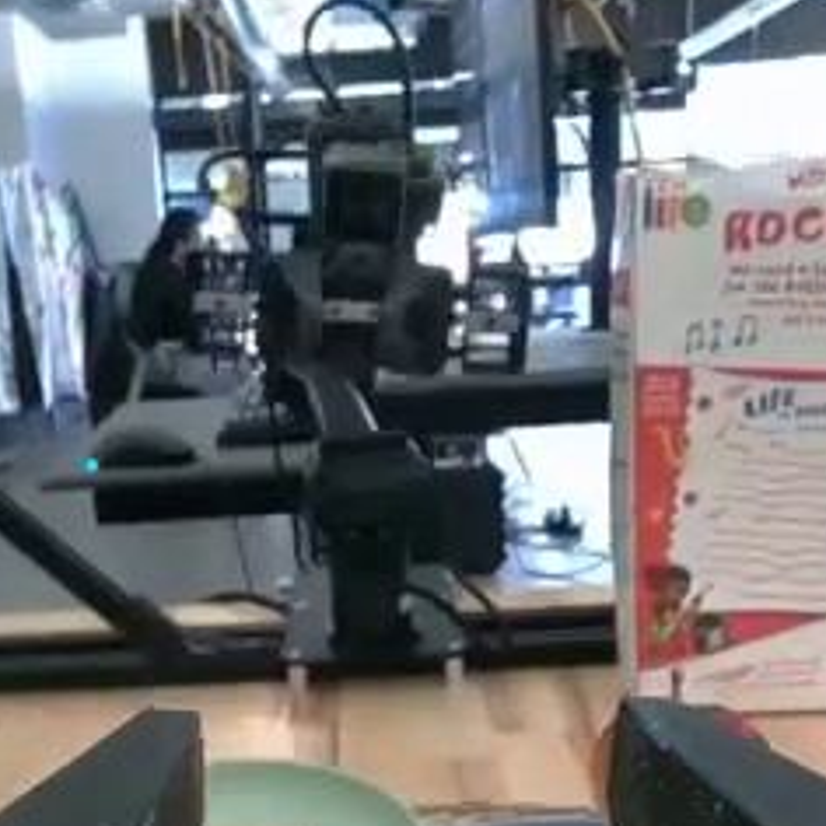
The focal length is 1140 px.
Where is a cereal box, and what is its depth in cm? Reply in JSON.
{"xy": [820, 425], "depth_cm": 63.6}
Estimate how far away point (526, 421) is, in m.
1.218
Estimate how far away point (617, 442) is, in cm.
66.8
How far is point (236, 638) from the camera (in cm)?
81.8
